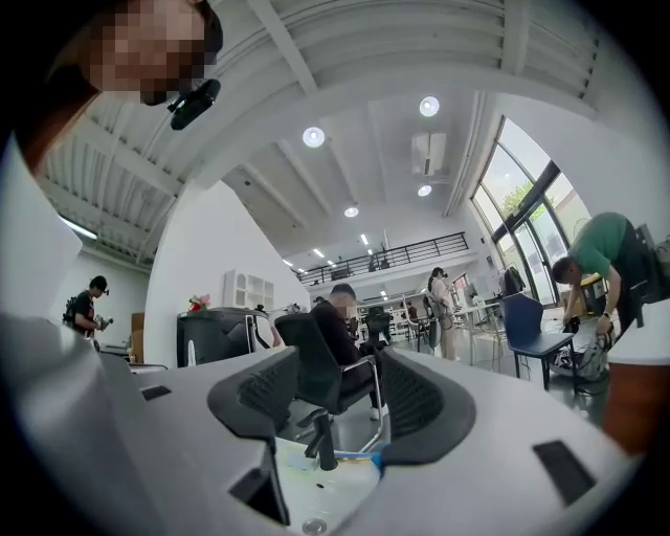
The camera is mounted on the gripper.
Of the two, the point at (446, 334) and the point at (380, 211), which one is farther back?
point at (380, 211)
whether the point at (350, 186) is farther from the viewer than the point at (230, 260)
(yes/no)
Yes.
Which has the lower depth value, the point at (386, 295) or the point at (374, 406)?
point at (374, 406)
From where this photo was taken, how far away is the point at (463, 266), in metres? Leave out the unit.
5.67
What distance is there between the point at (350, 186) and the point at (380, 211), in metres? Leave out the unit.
1.81
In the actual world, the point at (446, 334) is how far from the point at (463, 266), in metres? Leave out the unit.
5.16
